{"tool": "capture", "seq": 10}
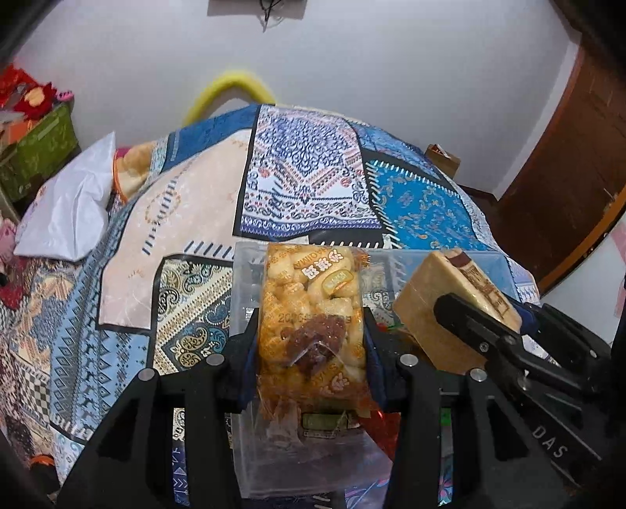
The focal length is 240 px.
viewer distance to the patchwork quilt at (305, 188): 296 mm.
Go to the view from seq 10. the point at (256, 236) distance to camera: 251 mm.
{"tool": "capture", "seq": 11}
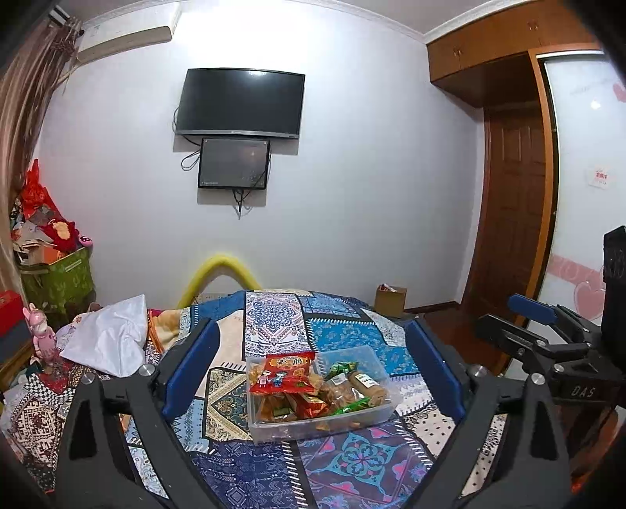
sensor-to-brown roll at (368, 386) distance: 374 mm.
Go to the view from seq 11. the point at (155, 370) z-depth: 68 mm.
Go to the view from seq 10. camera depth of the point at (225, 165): 285 mm.
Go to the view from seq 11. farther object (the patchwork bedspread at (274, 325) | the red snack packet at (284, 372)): The patchwork bedspread.
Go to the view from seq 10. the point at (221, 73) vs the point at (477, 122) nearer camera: The point at (221, 73).
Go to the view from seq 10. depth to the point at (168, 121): 915 mm.
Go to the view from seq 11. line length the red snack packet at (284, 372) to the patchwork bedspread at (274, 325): 286 mm.
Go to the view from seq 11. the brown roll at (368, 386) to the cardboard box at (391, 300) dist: 1165 mm.
